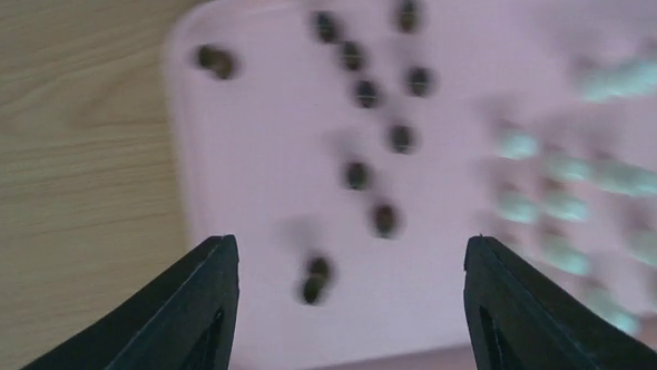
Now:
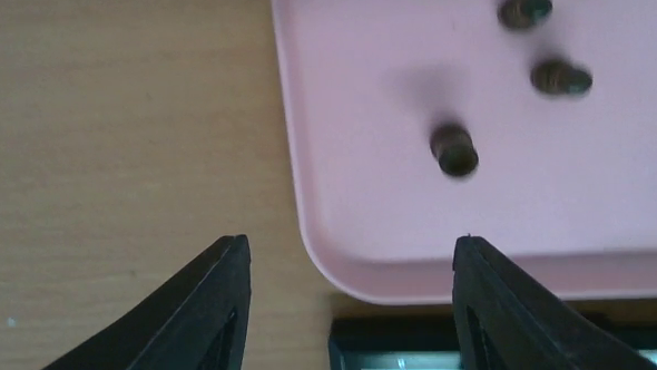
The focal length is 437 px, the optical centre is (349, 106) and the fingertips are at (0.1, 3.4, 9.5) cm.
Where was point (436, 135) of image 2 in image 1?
[308, 268]
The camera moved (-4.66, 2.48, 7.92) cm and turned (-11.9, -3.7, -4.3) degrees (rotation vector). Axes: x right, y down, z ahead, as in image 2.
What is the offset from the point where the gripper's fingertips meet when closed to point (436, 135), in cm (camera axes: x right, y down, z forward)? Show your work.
Match in image 1: (308, 268)
Lens distortion: small
Without the rotation = (308, 268) rotated by (11.9, 3.7, 4.3) degrees = (330, 168)
Shift in x = 330 − 436 = -106 px
Pixels from centre = 330 − 349 = -19 px
Depth = (focal length × move right − pixels from centre × move ahead) / shift = (437 × (-4.66) − (-19) × 7.92) / (-106) = (-2036.42 − (-150.48)) / (-106) = -1885.94 / (-106) = 17.8 cm
Right of the camera = (x − centre x) × depth / focal length = (436 − 349) × 17.8 / 437 = 3.5 cm
Down from the camera = (y − centre y) × depth / focal length = (135 − 106) × 17.8 / 437 = 1.2 cm
Offset = (right, down, depth) − fingertips = (3.5, 1.2, 17.8) − (0.1, 3.4, 9.5) = (3.4, -2.2, 8.3) cm
Between the fingers? no
